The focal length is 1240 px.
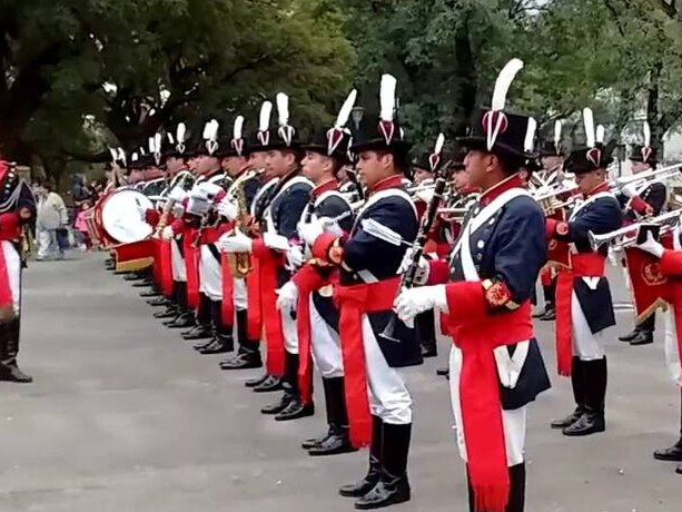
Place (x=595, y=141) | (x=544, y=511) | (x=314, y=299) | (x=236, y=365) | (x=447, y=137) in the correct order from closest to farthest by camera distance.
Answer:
(x=544, y=511) → (x=314, y=299) → (x=595, y=141) → (x=236, y=365) → (x=447, y=137)

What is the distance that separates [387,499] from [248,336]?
451 cm

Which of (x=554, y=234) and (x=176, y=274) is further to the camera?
(x=176, y=274)

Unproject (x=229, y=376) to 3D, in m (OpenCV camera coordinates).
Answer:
(-0.95, 1.04, 10.73)

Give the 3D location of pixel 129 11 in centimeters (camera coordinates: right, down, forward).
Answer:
(-497, -575, 2964)

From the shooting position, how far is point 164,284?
15.1 metres

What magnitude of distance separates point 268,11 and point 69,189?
12523 millimetres

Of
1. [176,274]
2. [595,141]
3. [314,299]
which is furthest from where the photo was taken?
[176,274]

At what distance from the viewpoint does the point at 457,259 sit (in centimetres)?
519

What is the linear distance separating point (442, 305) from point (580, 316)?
352 centimetres

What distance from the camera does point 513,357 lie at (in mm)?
5073

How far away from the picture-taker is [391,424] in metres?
6.53

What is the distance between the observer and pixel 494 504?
16.6ft

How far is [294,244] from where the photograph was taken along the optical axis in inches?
315

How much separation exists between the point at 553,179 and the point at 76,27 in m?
21.5

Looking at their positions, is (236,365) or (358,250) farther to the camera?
(236,365)

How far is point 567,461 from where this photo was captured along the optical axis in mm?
7424

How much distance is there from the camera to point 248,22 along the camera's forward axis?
35.6 m

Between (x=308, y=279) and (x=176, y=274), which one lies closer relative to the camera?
(x=308, y=279)

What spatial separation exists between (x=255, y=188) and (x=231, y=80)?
2648cm

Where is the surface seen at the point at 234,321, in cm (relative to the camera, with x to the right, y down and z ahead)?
(-103, 63, 1204)

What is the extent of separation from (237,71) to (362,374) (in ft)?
100

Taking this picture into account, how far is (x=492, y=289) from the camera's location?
4.82m
